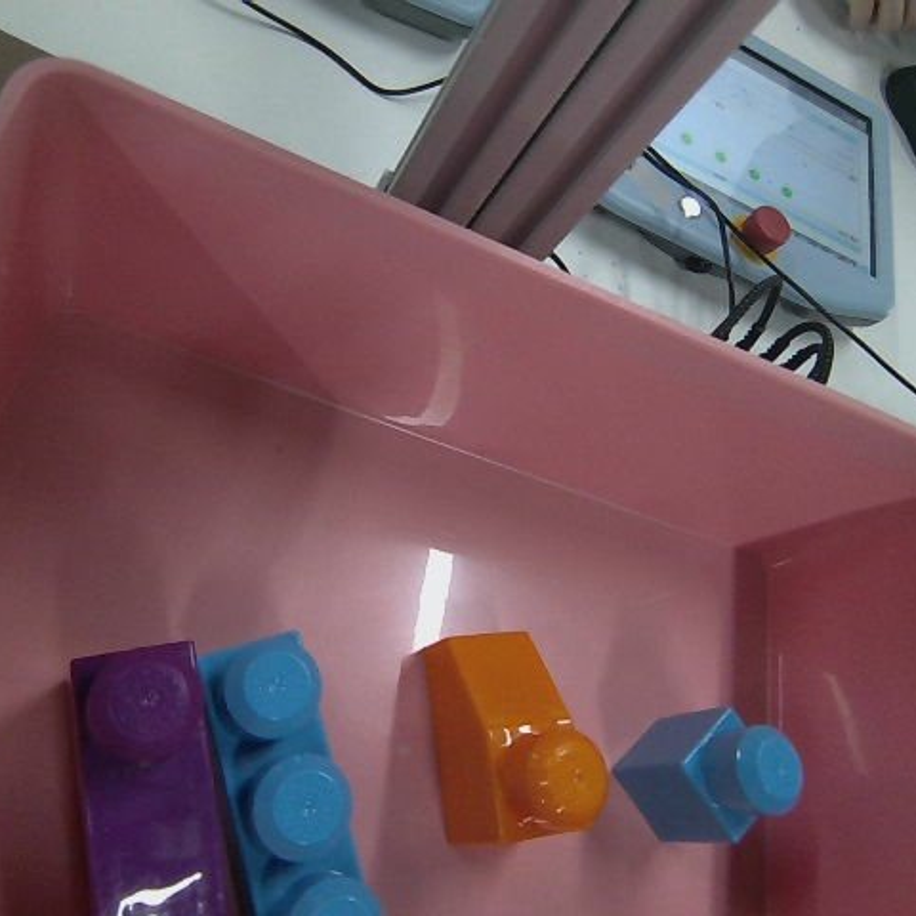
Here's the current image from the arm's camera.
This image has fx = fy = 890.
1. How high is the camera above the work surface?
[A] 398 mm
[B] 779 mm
A
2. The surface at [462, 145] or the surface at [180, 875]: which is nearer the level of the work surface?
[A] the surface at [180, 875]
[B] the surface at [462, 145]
A
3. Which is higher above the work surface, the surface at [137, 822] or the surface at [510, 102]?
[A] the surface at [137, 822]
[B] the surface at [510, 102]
B
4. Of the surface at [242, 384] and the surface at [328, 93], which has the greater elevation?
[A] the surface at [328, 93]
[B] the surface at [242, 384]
B
